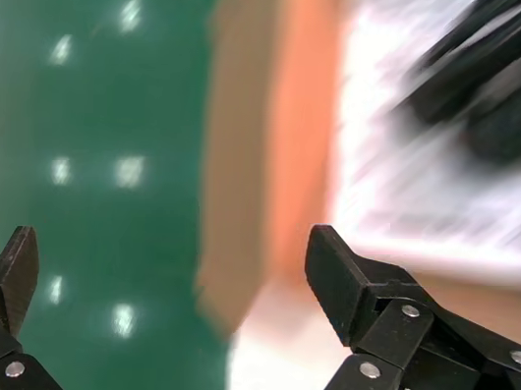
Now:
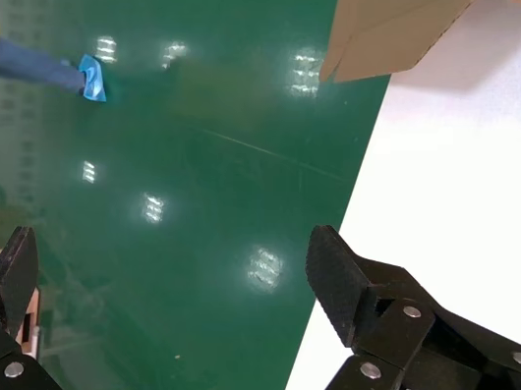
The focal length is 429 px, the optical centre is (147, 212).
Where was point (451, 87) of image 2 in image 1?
[280, 328]
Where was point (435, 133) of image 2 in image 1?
[278, 367]
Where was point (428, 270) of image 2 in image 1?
out of view
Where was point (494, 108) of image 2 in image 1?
[314, 352]
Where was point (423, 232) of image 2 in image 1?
out of view
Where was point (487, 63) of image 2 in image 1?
[299, 311]
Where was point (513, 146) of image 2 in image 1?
out of view
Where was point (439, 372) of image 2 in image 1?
on the gripper
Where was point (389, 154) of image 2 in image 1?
[249, 382]
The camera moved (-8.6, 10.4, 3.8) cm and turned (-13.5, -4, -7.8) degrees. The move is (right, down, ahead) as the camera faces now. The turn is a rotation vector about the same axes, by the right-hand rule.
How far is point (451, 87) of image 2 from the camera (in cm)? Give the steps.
In image 1: (280, 328)
Lens distortion: small
Corrected for the turn = (280, 328) rotated by (13.5, 4, 7.8) degrees = (298, 244)
Shift in y = 244 - 87 = 157 px
Pixels from centre = 244 - 212 = 32 px
Depth = (focal length * move down - pixels from centre * move ahead) / shift = (429 * 10.4 - 32 * 3.8) / 157 = (4461.6 - 121.6) / 157 = 4340 / 157 = 27.6 cm
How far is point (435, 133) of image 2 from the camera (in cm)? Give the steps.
In image 1: (278, 367)
Lens distortion: small
Corrected for the turn = (278, 367) rotated by (13.5, 4, 7.8) degrees = (288, 280)
Shift in x = 288 - 435 = -147 px
Pixels from centre = 288 - 147 = 141 px
Depth = (focal length * move right - pixels from centre * move ahead) / shift = (429 * (-8.6) - 141 * 3.8) / (-147) = (-3689.4 - 535.8) / (-147) = -4225.2 / (-147) = 28.7 cm
